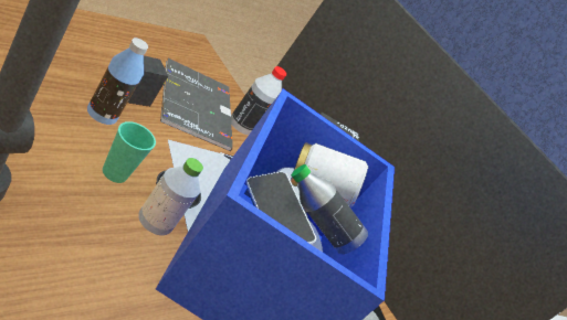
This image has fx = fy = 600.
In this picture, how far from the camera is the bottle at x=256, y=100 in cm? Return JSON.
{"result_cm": 131.9}
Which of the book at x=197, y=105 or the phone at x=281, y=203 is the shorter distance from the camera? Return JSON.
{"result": "phone"}
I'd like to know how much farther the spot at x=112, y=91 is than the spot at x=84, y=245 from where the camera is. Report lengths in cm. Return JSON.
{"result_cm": 18.2}
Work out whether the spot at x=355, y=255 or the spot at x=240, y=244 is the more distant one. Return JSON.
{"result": "spot at x=355, y=255"}
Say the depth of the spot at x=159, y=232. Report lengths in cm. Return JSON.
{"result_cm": 98.4}
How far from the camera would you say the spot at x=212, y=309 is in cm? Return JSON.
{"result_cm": 89.8}
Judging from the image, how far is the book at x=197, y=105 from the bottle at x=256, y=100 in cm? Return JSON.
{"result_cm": 13.2}
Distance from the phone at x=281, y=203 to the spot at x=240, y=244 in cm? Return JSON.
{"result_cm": 14.6}
